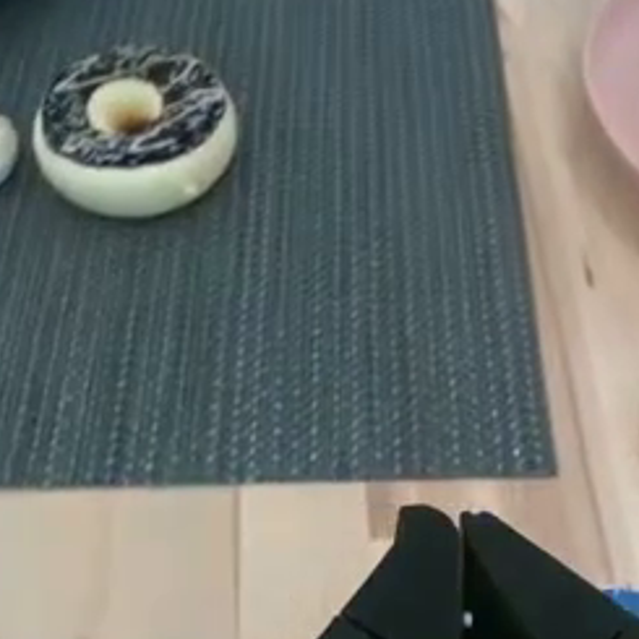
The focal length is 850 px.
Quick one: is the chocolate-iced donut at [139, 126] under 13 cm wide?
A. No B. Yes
B. Yes
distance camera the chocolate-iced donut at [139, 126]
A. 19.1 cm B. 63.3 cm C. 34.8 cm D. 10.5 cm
C. 34.8 cm
